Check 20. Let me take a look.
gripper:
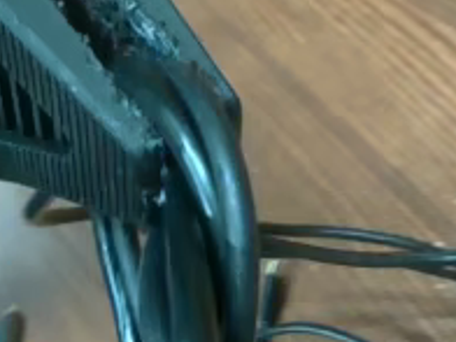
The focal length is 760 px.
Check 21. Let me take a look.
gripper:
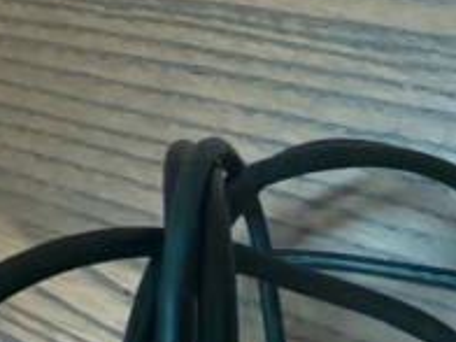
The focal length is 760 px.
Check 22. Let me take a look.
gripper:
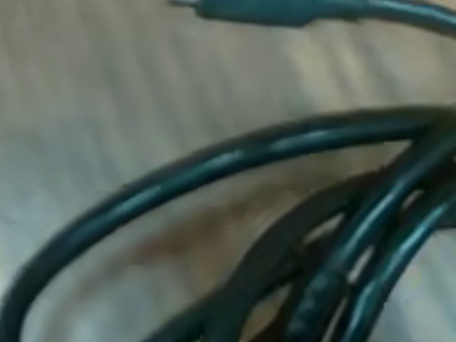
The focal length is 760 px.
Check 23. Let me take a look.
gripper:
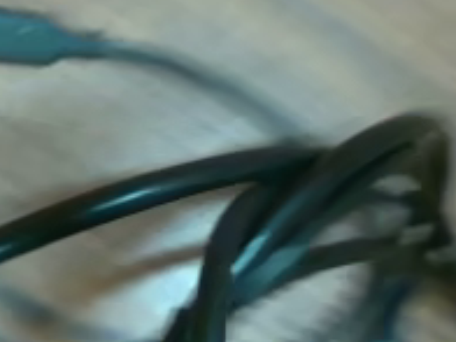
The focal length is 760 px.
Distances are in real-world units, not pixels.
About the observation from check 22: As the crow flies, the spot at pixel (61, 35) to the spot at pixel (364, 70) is 6.3 centimeters.
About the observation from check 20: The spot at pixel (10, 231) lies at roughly 48.0 centimeters from the camera.
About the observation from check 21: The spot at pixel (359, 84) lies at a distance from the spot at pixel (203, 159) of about 11.1 centimeters.
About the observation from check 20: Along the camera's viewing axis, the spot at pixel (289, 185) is 39.8 centimeters out.
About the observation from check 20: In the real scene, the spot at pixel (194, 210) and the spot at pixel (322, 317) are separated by 27.6 centimeters, point to point.
